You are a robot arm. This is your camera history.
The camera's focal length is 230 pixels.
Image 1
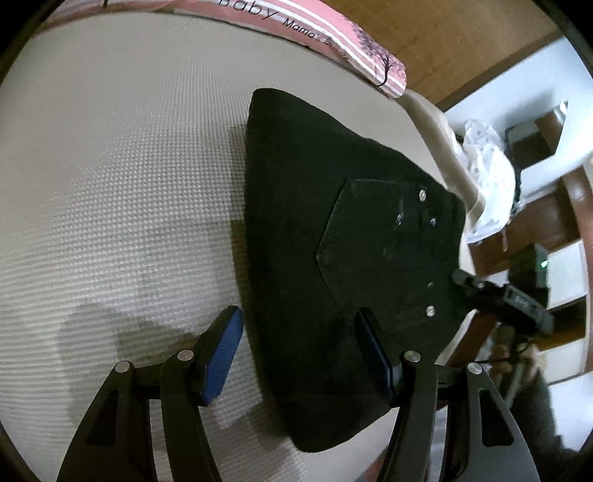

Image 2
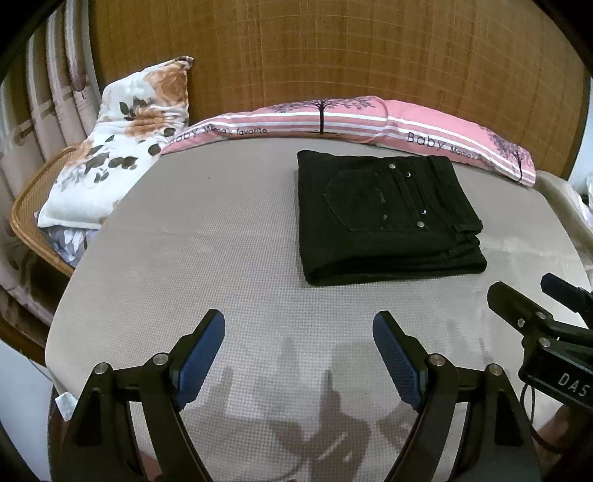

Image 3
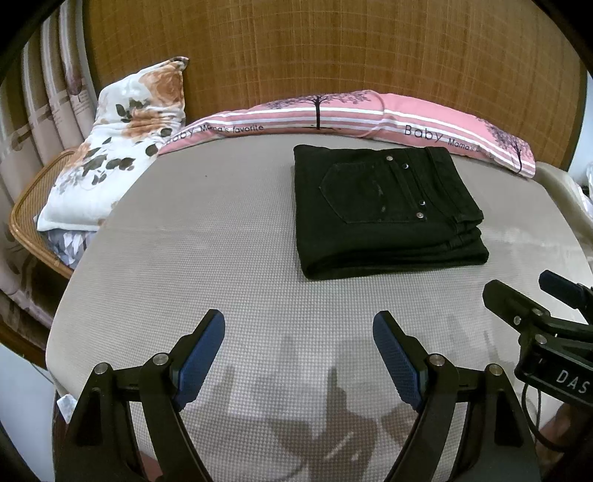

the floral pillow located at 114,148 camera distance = 45 cm
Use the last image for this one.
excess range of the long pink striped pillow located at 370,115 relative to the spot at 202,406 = 24 cm
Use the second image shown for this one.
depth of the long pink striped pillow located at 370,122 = 41 cm
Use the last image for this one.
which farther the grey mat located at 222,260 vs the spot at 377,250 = The grey mat located at 222,260
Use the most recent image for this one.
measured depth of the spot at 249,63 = 47 cm
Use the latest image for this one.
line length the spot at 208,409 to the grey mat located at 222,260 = 17 cm
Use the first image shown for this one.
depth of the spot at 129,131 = 11 cm
